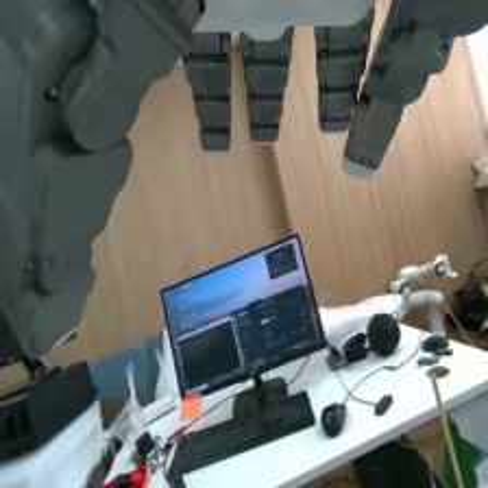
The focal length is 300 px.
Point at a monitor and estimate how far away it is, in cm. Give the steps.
Location: (247, 316)
Opposite edges: (172, 346), (312, 292)
Span in the image = √((312 − 172)² + (346 − 292)²) = 150 px
Physical span ≈ 53.0 cm
Depth = focal length × physical span ÷ span in the image = 300 × 53.0 ÷ 150 = 106.0 cm
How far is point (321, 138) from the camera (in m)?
2.723
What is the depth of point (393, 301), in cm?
121.5
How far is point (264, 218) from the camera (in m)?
2.882
